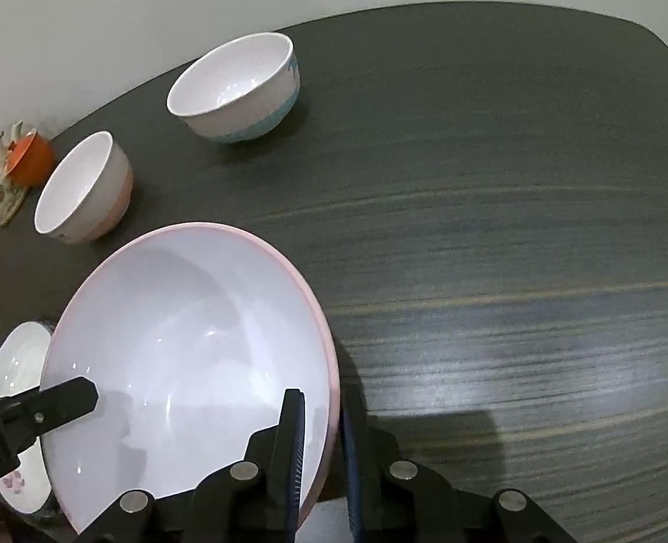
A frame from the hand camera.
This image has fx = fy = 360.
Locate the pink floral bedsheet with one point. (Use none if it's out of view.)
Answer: none
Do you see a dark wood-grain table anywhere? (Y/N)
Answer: Y
